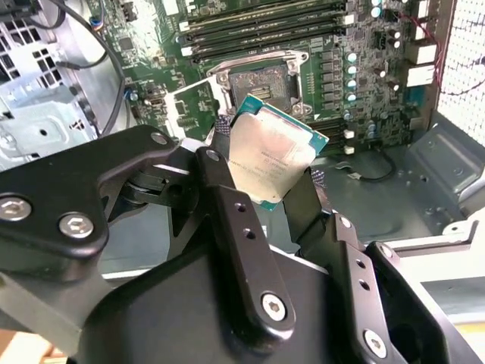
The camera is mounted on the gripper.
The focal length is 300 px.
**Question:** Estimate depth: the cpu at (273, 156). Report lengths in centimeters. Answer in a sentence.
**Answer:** Its depth is about 14.6 cm.

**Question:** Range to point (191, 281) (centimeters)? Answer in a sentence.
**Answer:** It's about 6.5 cm away.

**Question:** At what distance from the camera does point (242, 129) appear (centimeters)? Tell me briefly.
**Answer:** About 13.9 cm from the camera.

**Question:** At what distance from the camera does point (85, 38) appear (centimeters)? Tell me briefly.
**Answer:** Approximately 30.2 cm.

